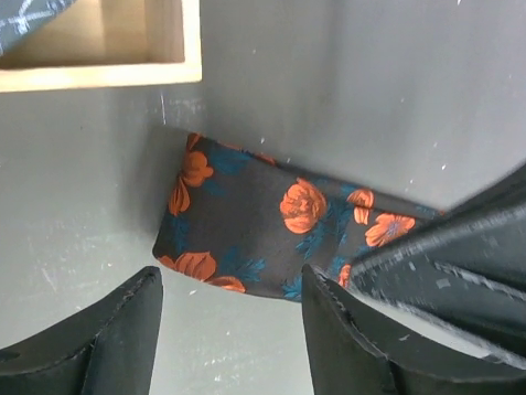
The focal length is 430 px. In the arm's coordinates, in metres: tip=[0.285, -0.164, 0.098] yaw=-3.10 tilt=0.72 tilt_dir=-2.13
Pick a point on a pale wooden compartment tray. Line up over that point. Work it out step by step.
Pale wooden compartment tray: at (129, 32)
Where the gripper would land: (190, 242)
Gap right in the image ≈ -0.011 m
Gap up in the image ≈ 0.087 m
Image right, in the arm's axes = (cos(yaw), sin(yaw)) = (cos(-3.10), sin(-3.10)) = (-0.999, -0.042)
Image up, in the arm's axes = (-sin(yaw), cos(yaw)) = (0.042, -0.999)
Move = gap right · image right + gap up · image up = -0.011 · (-0.999, -0.042) + 0.087 · (0.042, -0.999) = (0.015, -0.086) m
Target = tip + move = (0.285, -0.164) + (0.015, -0.086) = (0.300, -0.250) m
Distance to move = √(0.015² + (-0.086)²) = 0.087 m
Lined up to begin with (within 0.02 m)? 0.087 ≥ 0.02, so no
